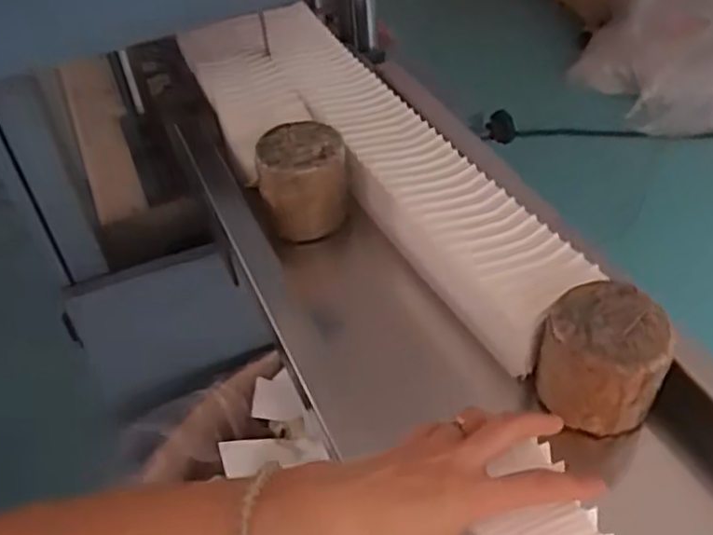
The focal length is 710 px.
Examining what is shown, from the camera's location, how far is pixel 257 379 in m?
1.126

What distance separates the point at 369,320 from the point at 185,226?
33.1cm

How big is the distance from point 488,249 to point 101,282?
57.2 centimetres

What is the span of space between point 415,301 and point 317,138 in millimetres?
223

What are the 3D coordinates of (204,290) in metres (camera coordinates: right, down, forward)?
(-0.215, 0.032, 0.999)

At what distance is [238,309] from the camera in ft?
3.404

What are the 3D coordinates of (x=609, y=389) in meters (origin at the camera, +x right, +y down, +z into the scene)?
(0.191, 0.092, 0.539)

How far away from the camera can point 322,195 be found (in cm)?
76.6

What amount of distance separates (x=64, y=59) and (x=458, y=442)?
100.2 centimetres

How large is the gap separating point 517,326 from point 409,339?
28.0 cm

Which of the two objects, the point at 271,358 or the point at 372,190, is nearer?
the point at 372,190

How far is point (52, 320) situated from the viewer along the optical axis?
6.910 ft

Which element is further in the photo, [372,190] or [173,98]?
[173,98]

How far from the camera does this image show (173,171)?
1.039 m

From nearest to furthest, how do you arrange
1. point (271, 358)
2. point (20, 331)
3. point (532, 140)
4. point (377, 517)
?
1. point (377, 517)
2. point (271, 358)
3. point (20, 331)
4. point (532, 140)

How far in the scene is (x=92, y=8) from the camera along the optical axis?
3.376 ft

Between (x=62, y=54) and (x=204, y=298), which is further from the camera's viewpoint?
(x=62, y=54)

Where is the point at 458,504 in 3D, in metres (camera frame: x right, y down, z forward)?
(0.058, 0.134, 0.402)

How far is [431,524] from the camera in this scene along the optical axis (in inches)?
15.61

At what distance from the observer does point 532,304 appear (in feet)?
1.935

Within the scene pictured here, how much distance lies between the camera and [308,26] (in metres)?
0.976

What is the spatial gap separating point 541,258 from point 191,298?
0.552 meters

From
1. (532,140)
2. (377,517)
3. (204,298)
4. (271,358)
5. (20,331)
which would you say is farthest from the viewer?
(532,140)
